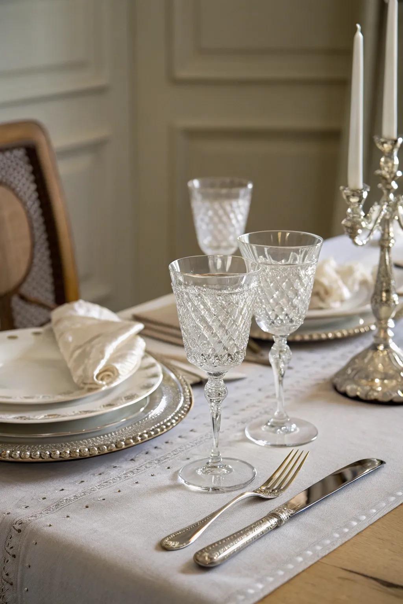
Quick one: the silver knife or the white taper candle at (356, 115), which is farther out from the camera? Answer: the white taper candle
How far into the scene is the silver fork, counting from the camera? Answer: ~99.6cm
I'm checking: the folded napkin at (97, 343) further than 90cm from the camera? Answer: yes
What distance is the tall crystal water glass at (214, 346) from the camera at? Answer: ~100.9cm
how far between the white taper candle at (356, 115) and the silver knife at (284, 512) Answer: ~40.4cm
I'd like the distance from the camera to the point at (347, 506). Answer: ~98.3cm
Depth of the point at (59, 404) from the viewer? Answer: ~110.6cm
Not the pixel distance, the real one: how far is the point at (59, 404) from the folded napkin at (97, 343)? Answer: ~9.6cm
